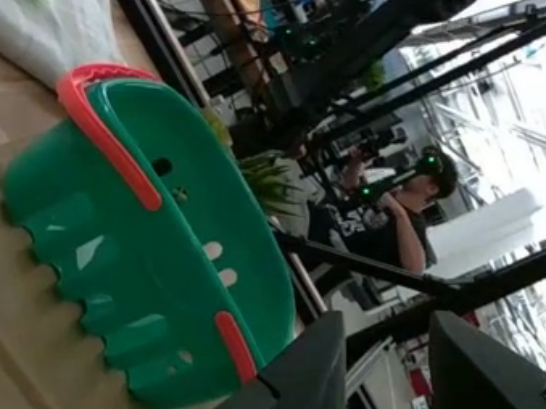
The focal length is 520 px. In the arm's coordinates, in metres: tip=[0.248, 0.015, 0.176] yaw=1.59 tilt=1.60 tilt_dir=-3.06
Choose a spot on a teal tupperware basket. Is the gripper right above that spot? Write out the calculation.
Teal tupperware basket: pixel (131, 202)
Where the gripper would land: left of the image
Offset right in the image ≈ -0.053 m, ignoring height (the point only appears right of the landing spot because of the viewpoint)
Offset up in the image ≈ 0.171 m
Image right, in the arm's axes = (cos(yaw), sin(yaw)) = (cos(1.59), sin(1.59)) = (-0.019, 1.000)
Image up, in the arm's axes = (-sin(yaw), cos(yaw)) = (-1.000, -0.019)
Move = offset right × image right + offset up × image up = -0.053 × (-0.019, 1.000) + 0.171 × (-1.000, -0.019) = (-0.170, -0.056) m
Target = tip + move = (0.248, 0.015) + (-0.170, -0.056) = (0.078, -0.041) m
Distance to move = √((-0.170)² + (-0.056)²) = 0.179 m
Lined up (within 0.02 m)? 0.179 ≥ 0.02, so no
